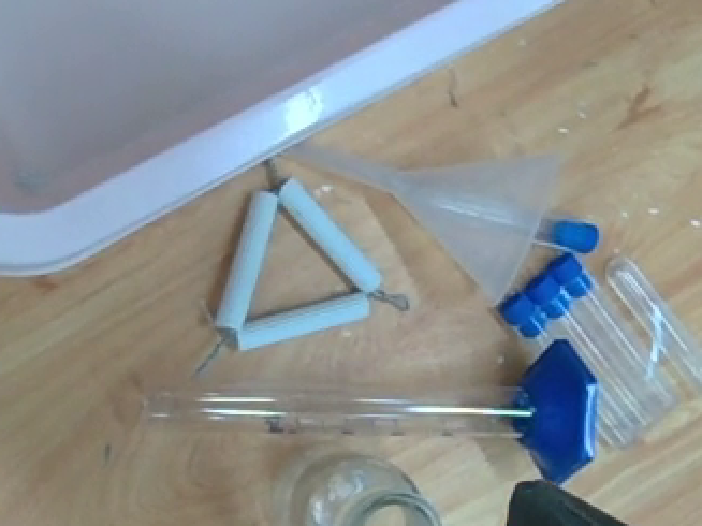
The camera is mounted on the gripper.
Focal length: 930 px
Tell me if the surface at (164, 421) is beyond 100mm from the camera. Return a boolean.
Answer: true
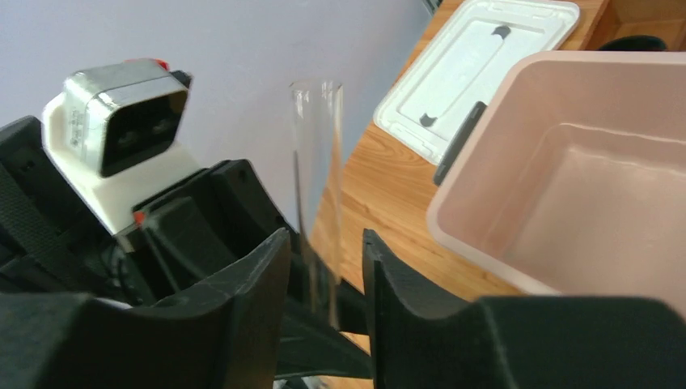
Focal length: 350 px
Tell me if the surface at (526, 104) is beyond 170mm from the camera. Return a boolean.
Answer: true
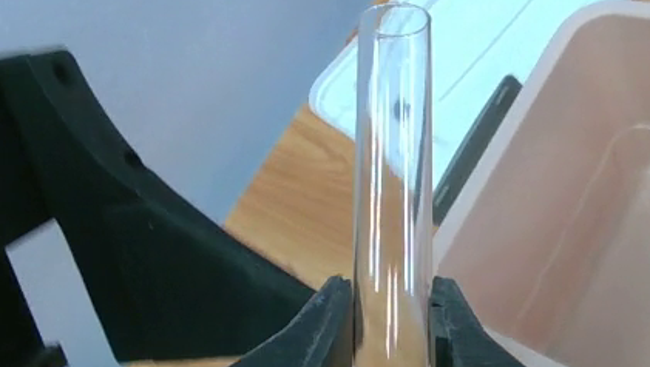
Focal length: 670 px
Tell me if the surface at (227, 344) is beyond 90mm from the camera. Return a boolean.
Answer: true
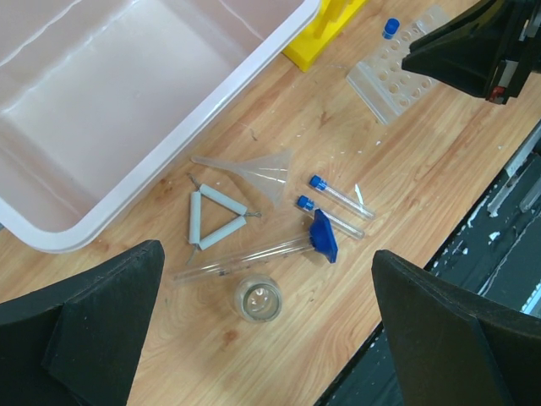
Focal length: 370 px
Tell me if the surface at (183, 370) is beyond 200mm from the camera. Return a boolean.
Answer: true
